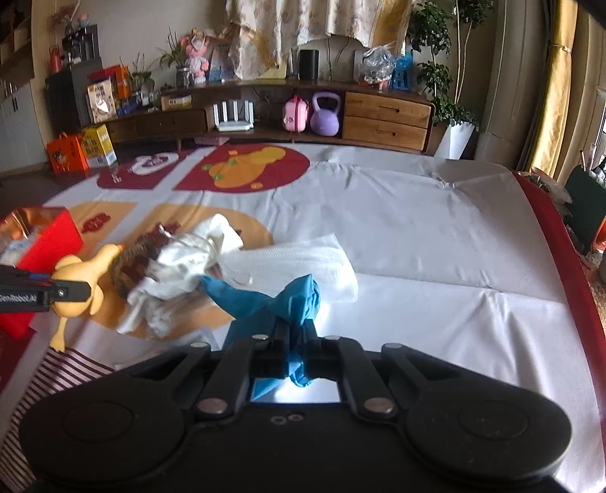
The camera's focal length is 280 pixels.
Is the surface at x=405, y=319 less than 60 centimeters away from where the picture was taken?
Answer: yes
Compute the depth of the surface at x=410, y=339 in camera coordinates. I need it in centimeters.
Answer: 23.1 centimeters
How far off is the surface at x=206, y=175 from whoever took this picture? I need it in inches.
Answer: 18.1 inches
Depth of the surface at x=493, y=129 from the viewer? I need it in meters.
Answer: 1.269 meters
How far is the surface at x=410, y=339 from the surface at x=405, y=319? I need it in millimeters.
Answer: 23 millimeters
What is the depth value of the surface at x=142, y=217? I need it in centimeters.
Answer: 37.0 centimeters
